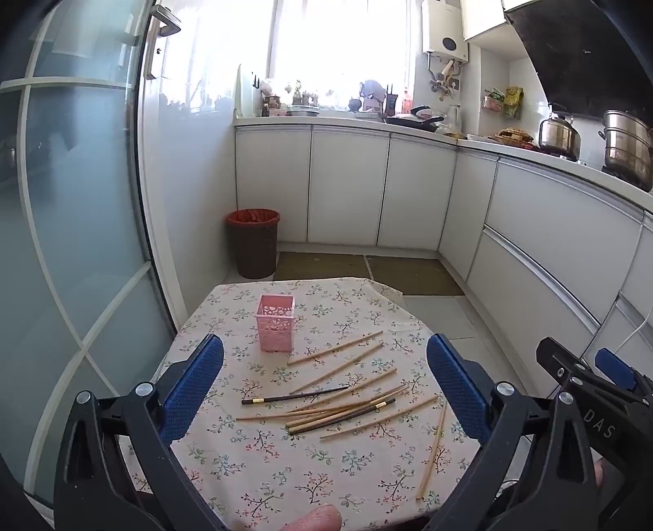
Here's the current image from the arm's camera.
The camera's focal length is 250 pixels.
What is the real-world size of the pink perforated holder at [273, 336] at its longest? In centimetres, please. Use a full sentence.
The maximum extent of the pink perforated holder at [273, 336] is roughly 12.1 cm.
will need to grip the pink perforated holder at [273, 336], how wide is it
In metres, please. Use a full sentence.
The breadth of the pink perforated holder at [273, 336] is about 0.072 m.
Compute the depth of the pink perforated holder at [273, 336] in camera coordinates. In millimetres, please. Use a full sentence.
The pink perforated holder at [273, 336] has a depth from the camera of 491 mm.
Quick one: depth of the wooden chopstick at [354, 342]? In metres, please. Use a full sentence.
The camera is separated from the wooden chopstick at [354, 342] by 0.549 m.
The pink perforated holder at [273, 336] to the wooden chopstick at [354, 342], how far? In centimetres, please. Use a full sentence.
The estimated distance from the wooden chopstick at [354, 342] to the pink perforated holder at [273, 336] is 18.4 cm.
